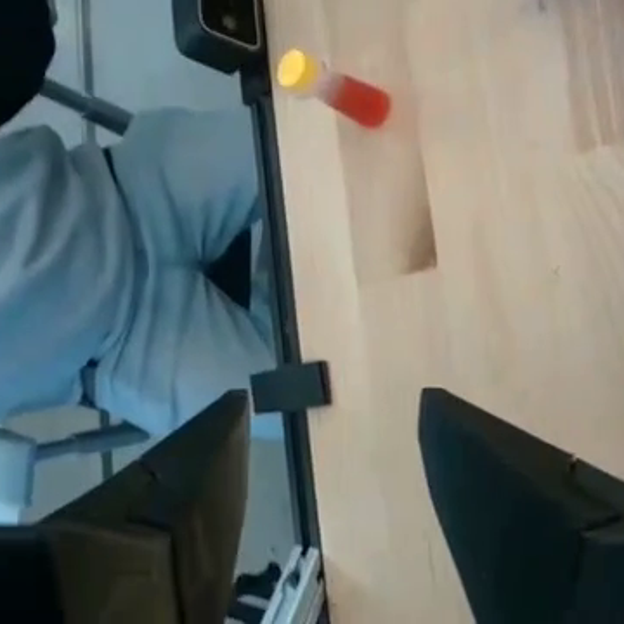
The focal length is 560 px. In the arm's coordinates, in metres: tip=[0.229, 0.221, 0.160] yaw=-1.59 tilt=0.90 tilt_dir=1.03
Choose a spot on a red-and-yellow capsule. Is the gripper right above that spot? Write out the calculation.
Red-and-yellow capsule: pixel (331, 85)
Where the gripper would land: (604, 375)
Error right in the picture ≈ -0.094 m
Error up in the picture ≈ 0.128 m
Picture right, in the arm's axes = (cos(yaw), sin(yaw)) = (cos(-1.59), sin(-1.59)) = (-0.019, -1.000)
Picture up, in the arm's axes = (-sin(yaw), cos(yaw)) = (1.000, -0.019)
Move = error right × picture right + error up × picture up = -0.094 × (-0.019, -1.000) + 0.128 × (1.000, -0.019) = (0.130, 0.092) m
New position = tip + move = (0.229, 0.221) + (0.130, 0.092) = (0.359, 0.313) m
Distance to move = √(0.130² + 0.092²) = 0.159 m
Lined up (within 0.02 m)? 0.159 ≥ 0.02, so no
